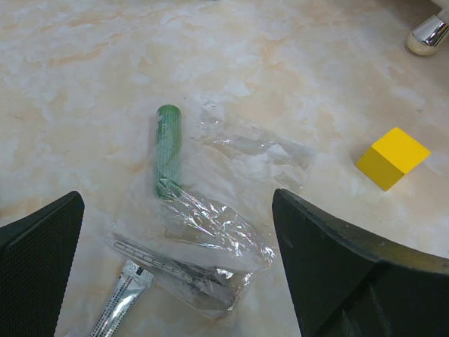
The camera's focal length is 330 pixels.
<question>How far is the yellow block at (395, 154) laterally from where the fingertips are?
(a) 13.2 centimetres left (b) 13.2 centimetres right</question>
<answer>b</answer>
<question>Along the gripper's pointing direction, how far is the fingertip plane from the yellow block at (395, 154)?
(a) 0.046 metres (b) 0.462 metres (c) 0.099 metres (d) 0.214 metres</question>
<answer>a</answer>
